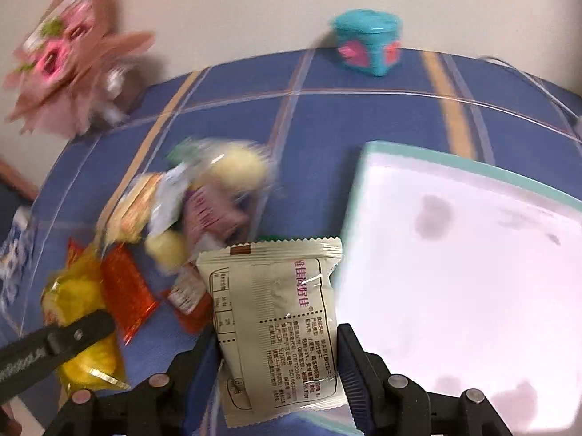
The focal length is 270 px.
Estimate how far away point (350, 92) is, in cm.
29.3
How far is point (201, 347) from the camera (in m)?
0.095
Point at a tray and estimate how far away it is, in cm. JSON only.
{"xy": [364, 166], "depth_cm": 21.0}
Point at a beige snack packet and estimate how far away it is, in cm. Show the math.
Position in the image: (277, 326)
Edge pixels: (217, 339), (334, 319)
Apparent size = √((334 − 217)² + (339 − 319)²) = 119 px
Actual size ≈ 4.6 cm
Depth = focal length × actual size / apparent size = 270 × 4.6 / 119 = 10.4 cm
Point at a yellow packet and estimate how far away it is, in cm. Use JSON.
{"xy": [69, 299], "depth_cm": 14.7}
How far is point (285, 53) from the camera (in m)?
0.383
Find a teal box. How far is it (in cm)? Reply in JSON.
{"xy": [368, 48], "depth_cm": 26.2}
